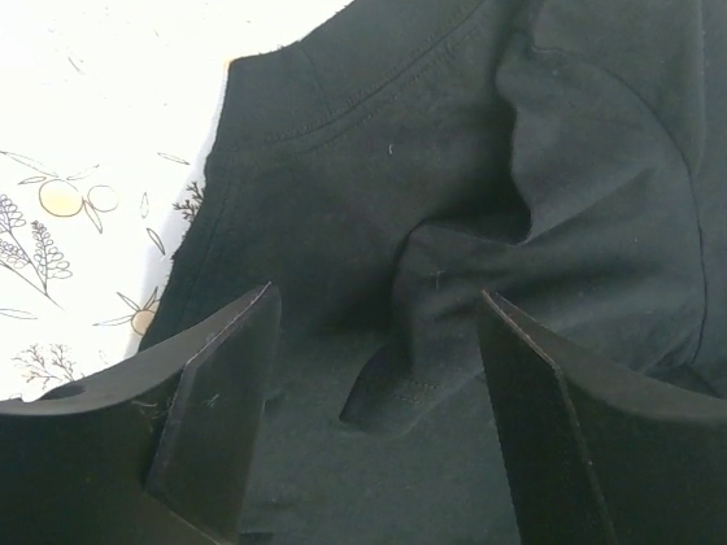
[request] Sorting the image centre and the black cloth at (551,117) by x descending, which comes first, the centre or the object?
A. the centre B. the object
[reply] B. the object
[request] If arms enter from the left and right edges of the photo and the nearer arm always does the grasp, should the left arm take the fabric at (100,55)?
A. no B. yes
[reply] B. yes
